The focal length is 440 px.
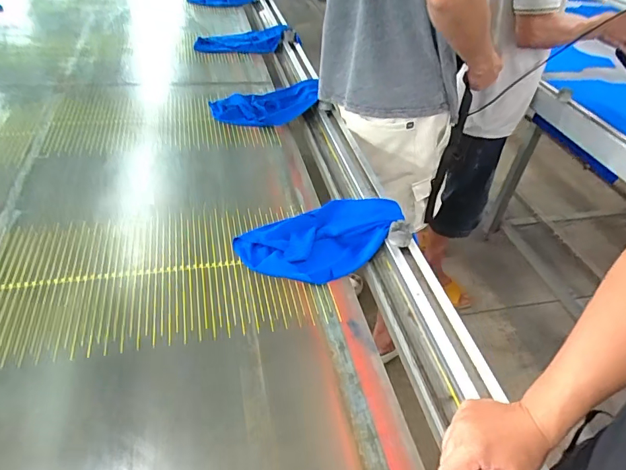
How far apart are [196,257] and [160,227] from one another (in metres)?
0.083

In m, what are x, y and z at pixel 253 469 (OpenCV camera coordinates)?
(-0.064, 0.254, 0.480)

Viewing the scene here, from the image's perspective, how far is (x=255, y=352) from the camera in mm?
586

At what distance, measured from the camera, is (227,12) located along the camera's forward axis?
1.769m

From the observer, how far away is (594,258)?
1.943 meters

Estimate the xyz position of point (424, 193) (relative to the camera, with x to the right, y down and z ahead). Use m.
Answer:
(0.274, -0.101, 1.086)

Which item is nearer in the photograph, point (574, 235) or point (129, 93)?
point (129, 93)

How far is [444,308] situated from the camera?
0.660m

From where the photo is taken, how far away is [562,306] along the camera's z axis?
1769mm

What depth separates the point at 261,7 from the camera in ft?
5.566

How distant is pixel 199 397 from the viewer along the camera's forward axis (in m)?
0.542

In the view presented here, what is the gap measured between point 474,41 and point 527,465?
2.222 ft

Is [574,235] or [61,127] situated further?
[574,235]

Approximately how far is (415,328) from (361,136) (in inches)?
19.88

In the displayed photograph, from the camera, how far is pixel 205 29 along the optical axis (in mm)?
1541

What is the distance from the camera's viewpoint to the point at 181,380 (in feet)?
1.814

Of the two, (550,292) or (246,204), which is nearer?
(246,204)

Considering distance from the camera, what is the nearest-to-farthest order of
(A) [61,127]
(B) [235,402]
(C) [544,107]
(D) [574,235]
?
(B) [235,402]
(A) [61,127]
(C) [544,107]
(D) [574,235]

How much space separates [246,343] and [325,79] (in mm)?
655

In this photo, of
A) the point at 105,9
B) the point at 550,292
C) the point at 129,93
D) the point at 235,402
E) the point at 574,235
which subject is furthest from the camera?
the point at 574,235

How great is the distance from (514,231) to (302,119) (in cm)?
134.6

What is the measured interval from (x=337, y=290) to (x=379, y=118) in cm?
44.8

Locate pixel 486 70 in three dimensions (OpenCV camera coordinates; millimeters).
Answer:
(356, -337, 910)
